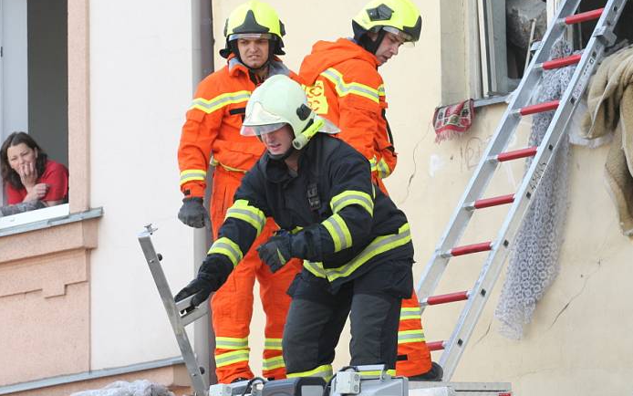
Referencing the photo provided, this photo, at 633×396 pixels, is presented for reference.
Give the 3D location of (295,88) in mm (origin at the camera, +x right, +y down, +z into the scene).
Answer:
(-84, -431, 11605)

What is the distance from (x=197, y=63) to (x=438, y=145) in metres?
2.98

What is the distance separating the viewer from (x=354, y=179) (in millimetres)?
11270

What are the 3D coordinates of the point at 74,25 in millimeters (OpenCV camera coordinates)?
(-1592, -1136, 19473)

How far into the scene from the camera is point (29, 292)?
19153 millimetres

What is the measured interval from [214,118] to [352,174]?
2.64 m

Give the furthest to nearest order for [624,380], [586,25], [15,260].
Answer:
[15,260]
[586,25]
[624,380]

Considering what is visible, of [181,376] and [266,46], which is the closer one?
[266,46]

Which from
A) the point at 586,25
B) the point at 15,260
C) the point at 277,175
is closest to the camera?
the point at 277,175

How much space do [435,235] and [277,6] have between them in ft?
8.47

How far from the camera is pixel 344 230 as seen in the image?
11.0 meters

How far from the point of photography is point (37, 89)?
76.0 feet

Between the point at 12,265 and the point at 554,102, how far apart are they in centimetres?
615

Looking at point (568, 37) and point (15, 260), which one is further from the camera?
point (15, 260)

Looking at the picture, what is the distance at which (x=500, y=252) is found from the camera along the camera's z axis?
1345cm

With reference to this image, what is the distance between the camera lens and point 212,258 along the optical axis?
11.4 metres

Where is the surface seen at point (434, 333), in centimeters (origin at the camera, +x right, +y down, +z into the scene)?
(61, 70, 1536)

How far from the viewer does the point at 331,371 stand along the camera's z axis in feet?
39.1

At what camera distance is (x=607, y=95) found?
13810mm

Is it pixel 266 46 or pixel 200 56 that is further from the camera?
pixel 200 56

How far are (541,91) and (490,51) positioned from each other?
3.86ft

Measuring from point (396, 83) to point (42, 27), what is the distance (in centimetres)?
763

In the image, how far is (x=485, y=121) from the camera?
50.2 ft
